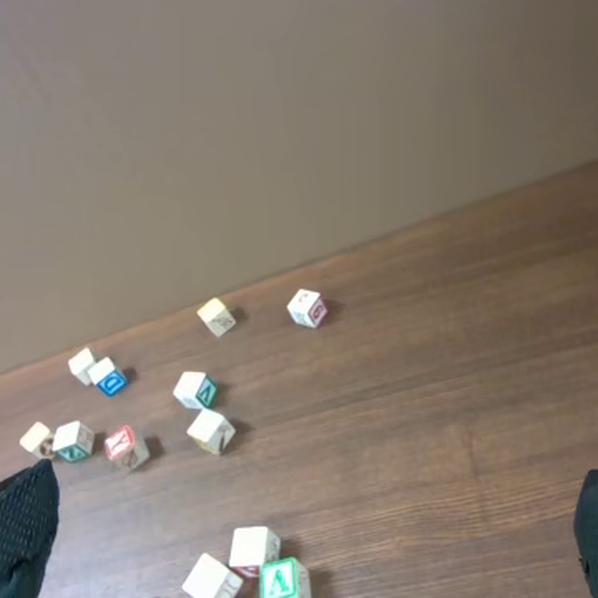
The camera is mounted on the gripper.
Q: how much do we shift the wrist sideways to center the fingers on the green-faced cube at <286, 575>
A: Roughly 2.4 cm to the left.
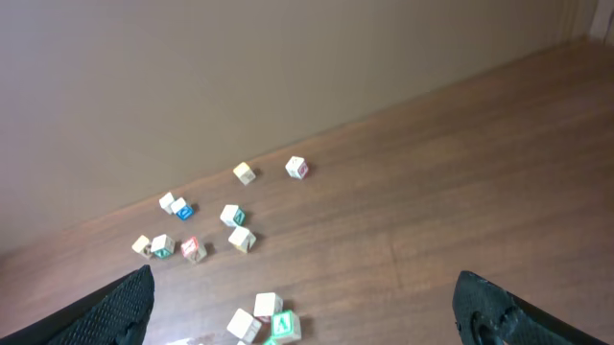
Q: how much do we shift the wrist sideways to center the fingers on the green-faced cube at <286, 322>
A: Roughly 2.4 cm to the left.
